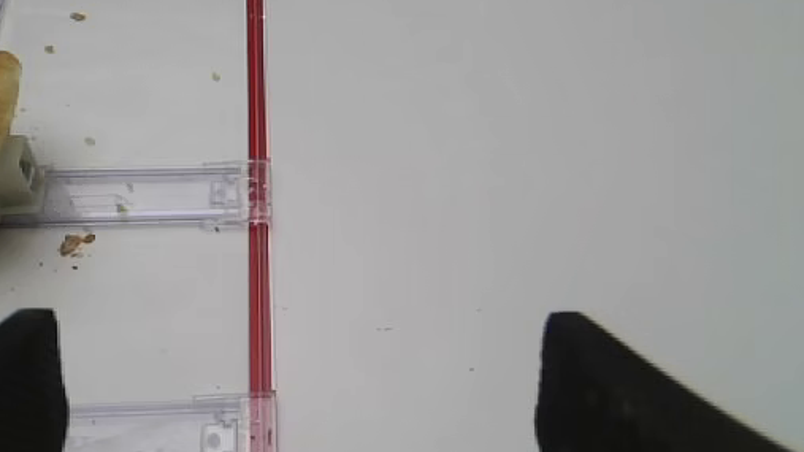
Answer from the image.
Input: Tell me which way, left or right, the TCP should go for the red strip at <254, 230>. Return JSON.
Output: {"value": "left"}
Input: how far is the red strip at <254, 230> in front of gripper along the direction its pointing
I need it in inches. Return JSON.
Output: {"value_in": 10.1}
